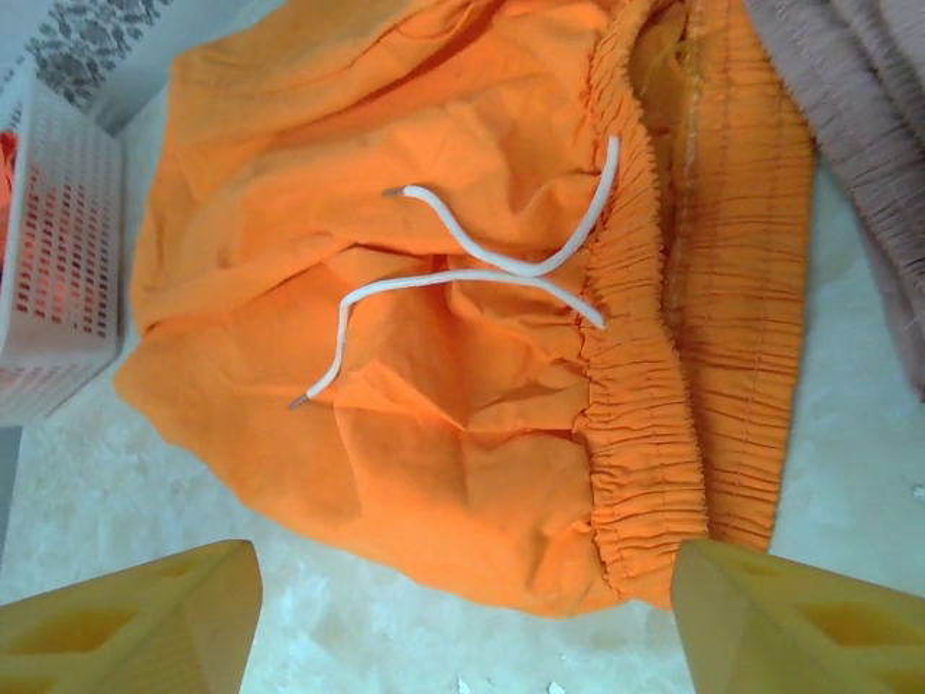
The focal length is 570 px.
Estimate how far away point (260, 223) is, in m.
0.368
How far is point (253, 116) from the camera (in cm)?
41.6
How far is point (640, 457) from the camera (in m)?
0.205
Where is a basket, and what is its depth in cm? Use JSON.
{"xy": [59, 285], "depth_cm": 50.1}
